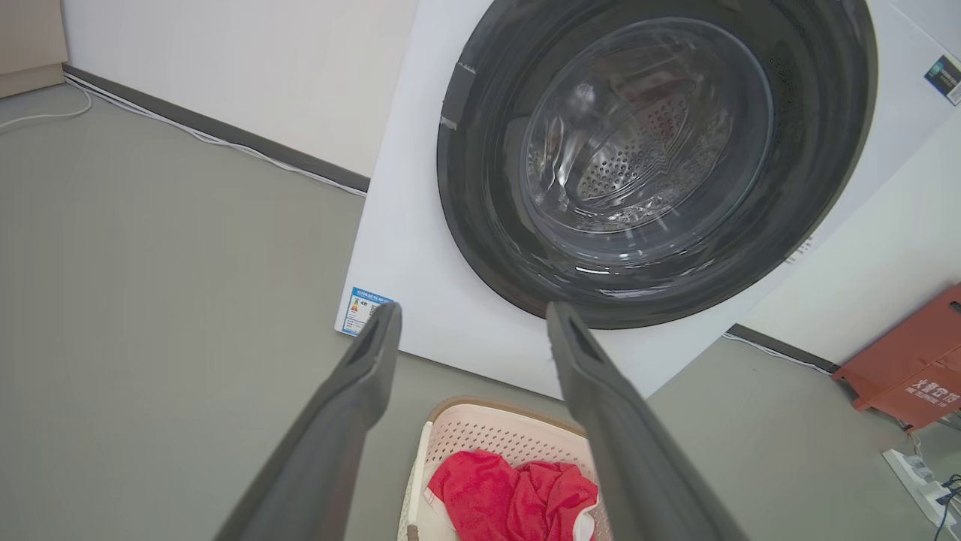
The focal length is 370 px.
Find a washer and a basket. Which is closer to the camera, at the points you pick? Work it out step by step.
Washer: at (635, 147), depth ≈ 48.1 cm
Basket: at (471, 423), depth ≈ 54.4 cm
Compare the depths: 48.1 < 54.4
Answer: washer
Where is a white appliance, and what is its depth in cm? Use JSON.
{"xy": [468, 329], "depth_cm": 65.0}
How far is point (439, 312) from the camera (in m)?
0.63
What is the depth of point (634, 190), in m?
0.52
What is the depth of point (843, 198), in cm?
46.6
